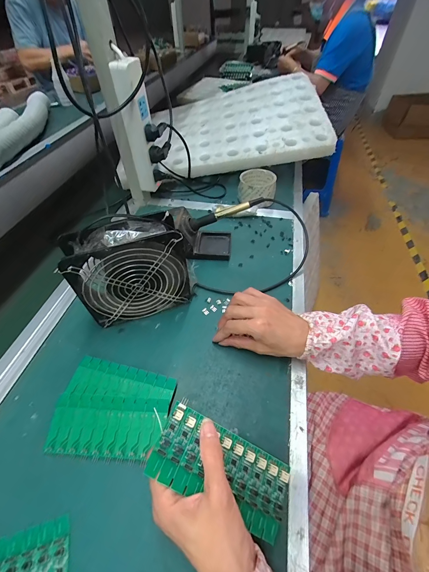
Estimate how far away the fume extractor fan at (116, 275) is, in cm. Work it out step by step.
Edges: (57, 267), (188, 268)
True size: about 19.1 cm
Apparent size = sqrt((188 - 57)^2 + (268 - 267)^2) = 131 px
Focal length: about 250 px
Depth = focal length * true size / apparent size = 250 * 19.1 / 131 = 36.5 cm
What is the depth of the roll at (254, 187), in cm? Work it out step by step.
Edges: (238, 185), (276, 185)
True size: about 9.1 cm
Apparent size = 276 - 238 = 38 px
Depth = focal length * true size / apparent size = 250 * 9.1 / 38 = 59.9 cm
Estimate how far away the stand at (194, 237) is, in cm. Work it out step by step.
Edges: (168, 211), (228, 259)
True size: about 14.8 cm
Apparent size = sqrt((228 - 168)^2 + (259 - 211)^2) = 77 px
Depth = focal length * true size / apparent size = 250 * 14.8 / 77 = 48.1 cm
